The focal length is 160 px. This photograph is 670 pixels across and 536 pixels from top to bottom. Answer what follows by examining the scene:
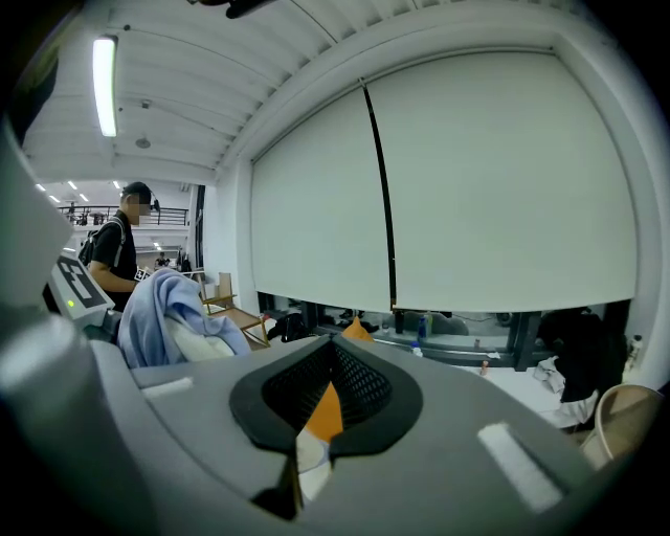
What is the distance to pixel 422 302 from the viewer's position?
83.6 centimetres

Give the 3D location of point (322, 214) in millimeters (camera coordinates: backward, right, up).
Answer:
(-1234, -92, 407)

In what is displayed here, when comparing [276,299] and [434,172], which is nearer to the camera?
[434,172]

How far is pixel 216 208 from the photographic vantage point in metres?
2.494

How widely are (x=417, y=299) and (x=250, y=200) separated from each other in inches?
90.33

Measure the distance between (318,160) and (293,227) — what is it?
0.648 m

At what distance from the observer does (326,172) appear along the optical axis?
1.190m

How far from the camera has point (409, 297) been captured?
882 mm

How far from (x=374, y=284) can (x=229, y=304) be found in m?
2.155

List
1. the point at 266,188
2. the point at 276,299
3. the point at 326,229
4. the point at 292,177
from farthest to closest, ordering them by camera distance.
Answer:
the point at 276,299 > the point at 266,188 > the point at 292,177 > the point at 326,229

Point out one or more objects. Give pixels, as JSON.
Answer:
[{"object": "cloth", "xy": [158, 309]}]

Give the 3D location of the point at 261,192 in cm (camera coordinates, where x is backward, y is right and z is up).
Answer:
(-181.6, -93.4, 92.9)

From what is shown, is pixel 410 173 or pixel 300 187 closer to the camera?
pixel 410 173

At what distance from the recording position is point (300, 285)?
1.439 m

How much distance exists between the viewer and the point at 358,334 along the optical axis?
2.069ft

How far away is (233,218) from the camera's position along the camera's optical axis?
1.875 meters

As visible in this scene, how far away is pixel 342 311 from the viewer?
1876 millimetres

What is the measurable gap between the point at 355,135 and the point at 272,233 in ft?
4.115
